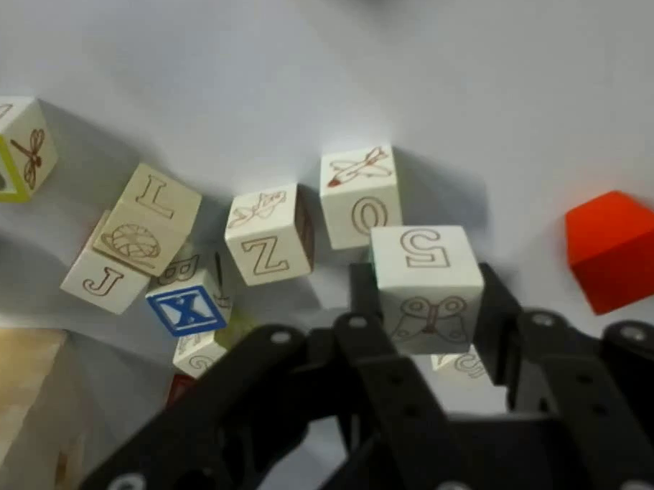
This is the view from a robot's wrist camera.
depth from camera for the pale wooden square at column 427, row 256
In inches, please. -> 6.3 in, roughly.
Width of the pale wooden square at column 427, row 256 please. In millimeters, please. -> I'd put it at 30 mm.
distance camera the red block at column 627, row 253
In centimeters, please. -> Its depth is about 21.6 cm.
